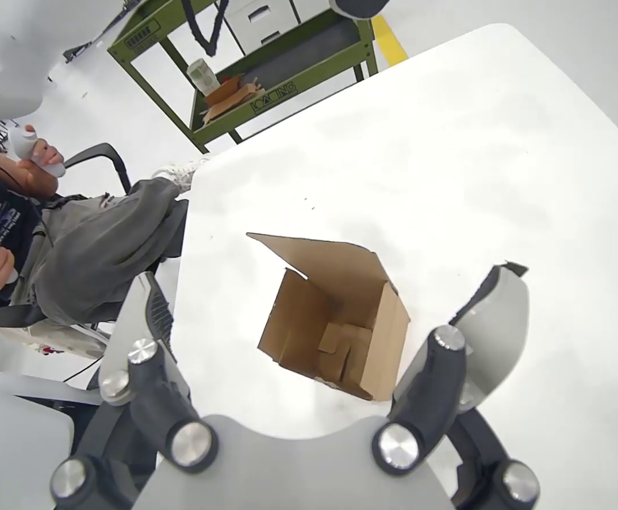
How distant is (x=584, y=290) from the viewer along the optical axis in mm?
219

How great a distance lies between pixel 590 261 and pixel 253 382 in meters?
0.36

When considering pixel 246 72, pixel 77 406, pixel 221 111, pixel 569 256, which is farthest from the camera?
pixel 246 72

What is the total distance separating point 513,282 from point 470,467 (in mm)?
55

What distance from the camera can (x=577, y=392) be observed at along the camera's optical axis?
0.20 meters

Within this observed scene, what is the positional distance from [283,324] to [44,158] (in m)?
0.82

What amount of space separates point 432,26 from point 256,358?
4.961 feet

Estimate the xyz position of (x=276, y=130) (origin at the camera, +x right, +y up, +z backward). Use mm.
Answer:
(-57, 220, -473)

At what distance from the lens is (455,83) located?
34.5 cm

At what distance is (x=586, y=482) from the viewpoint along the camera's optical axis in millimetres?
170

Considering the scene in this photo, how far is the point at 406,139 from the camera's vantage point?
1.141ft

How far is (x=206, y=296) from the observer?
0.40 m

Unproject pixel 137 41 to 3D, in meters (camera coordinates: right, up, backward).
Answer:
(-0.406, 0.503, -0.602)

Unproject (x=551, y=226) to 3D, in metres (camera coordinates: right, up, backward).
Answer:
(0.234, 0.028, -0.248)

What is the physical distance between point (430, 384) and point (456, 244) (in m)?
0.24

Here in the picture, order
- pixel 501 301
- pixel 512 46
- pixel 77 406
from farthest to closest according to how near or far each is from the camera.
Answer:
1. pixel 77 406
2. pixel 512 46
3. pixel 501 301

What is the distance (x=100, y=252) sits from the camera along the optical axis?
0.46 meters

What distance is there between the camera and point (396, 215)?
1.041 feet

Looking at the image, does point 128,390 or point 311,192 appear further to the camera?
point 311,192

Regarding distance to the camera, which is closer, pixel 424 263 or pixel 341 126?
pixel 424 263

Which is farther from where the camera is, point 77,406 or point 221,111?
point 221,111

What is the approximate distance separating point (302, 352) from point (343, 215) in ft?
0.58

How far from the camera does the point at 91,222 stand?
1.628 feet
